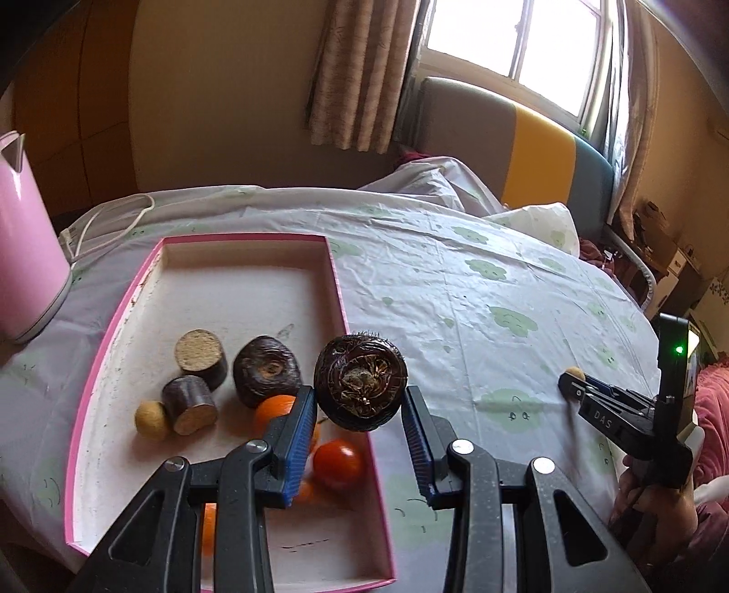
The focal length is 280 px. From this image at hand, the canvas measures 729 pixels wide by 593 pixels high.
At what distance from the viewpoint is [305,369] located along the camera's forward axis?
203 millimetres

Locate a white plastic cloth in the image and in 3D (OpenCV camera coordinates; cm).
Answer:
(455,292), at (11.3, -3.0, 31.0)

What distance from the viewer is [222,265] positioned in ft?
0.877

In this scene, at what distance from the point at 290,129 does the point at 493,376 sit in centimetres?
123.3

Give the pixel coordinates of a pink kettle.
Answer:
[27,255]

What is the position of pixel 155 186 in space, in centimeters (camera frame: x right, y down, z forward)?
(-114.5, -74.0, 114.3)

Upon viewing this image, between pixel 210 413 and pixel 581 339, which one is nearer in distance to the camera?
pixel 210 413

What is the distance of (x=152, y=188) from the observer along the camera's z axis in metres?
1.150

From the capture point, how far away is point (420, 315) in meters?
0.272

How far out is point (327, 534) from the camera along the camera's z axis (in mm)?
123

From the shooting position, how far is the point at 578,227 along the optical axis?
103.0 centimetres

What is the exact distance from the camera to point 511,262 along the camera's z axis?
39.0 centimetres

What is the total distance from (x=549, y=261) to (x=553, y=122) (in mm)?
999

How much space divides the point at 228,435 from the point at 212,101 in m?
1.420

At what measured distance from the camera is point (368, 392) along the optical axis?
0.365ft

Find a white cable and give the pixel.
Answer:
(127,233)

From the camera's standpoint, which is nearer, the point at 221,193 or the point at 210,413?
the point at 210,413

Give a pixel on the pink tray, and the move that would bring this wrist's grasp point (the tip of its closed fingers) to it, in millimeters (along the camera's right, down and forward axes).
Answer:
[334,294], offset (-20, -55, 108)

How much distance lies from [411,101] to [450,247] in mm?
920

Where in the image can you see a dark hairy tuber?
(361, 381)

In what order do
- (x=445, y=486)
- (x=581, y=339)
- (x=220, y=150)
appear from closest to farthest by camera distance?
(x=445, y=486), (x=581, y=339), (x=220, y=150)

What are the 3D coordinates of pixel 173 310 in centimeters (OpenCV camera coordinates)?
(-16.8, -0.7, 21.5)

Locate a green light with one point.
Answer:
(679,350)
